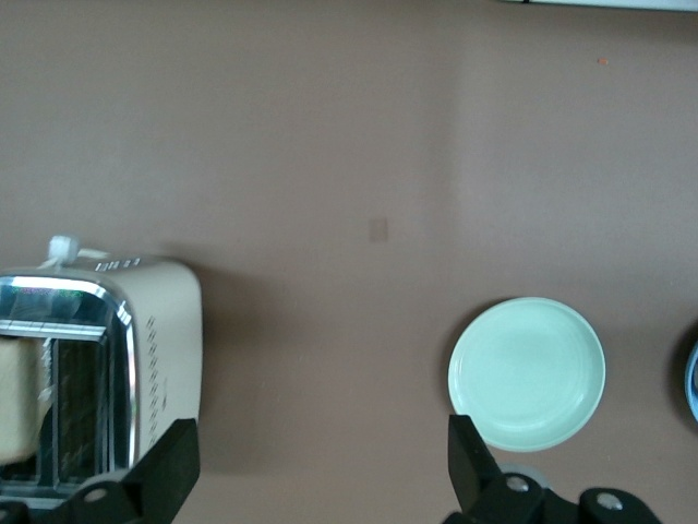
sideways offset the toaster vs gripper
Left by 19.9 centimeters.
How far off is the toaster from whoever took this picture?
36.3 centimeters.
